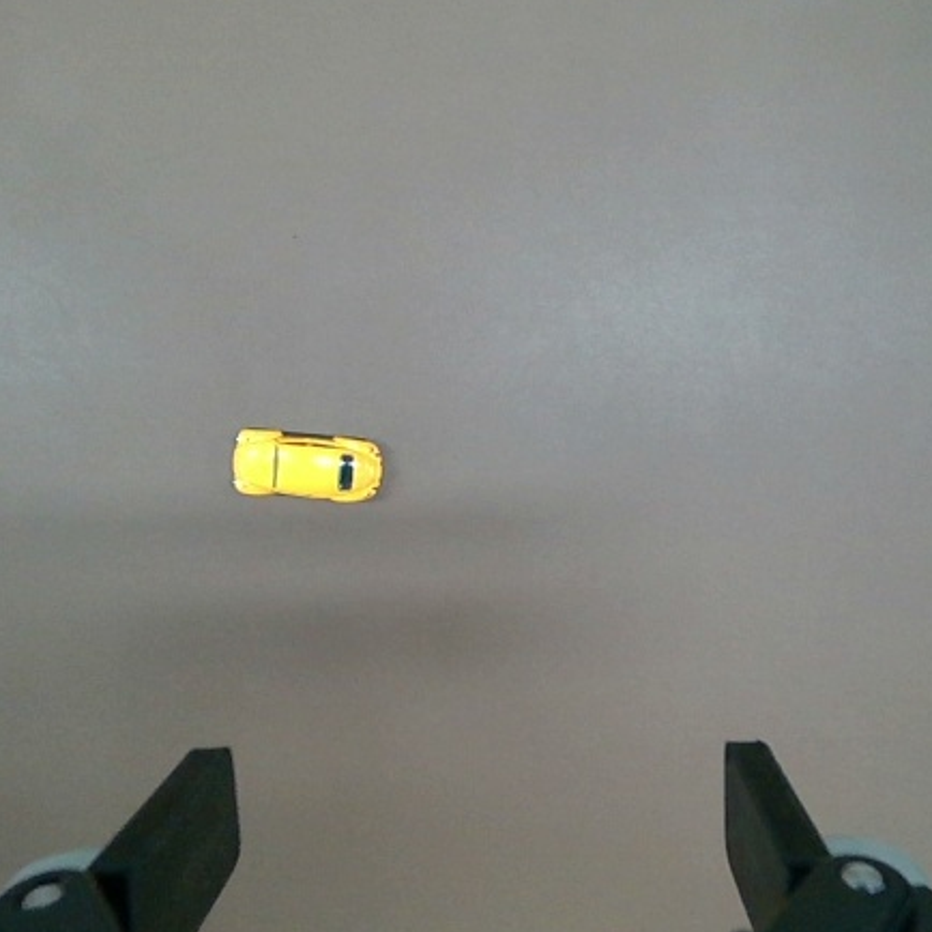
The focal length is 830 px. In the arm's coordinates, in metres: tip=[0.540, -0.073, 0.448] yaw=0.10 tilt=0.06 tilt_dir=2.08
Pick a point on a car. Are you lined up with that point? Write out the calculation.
Car: pixel (308, 464)
Where the gripper would land: (532, 497)
Error right in the image ≈ -0.154 m
Error up in the image ≈ 0.030 m
Image right, in the arm's axes = (cos(yaw), sin(yaw)) = (cos(0.10), sin(0.10)) = (0.995, 0.100)
Image up, in the arm's axes = (-sin(yaw), cos(yaw)) = (-0.100, 0.995)
Move = error right × image right + error up × image up = -0.154 × (0.995, 0.100) + 0.030 × (-0.100, 0.995) = (-0.156, 0.014) m
Goal = tip + move = (0.540, -0.073) + (-0.156, 0.014) = (0.384, -0.059) m
Length of the move = √((-0.156)² + 0.014²) = 0.157 m
Lined up (within 0.02 m)? 0.157 ≥ 0.02, so no
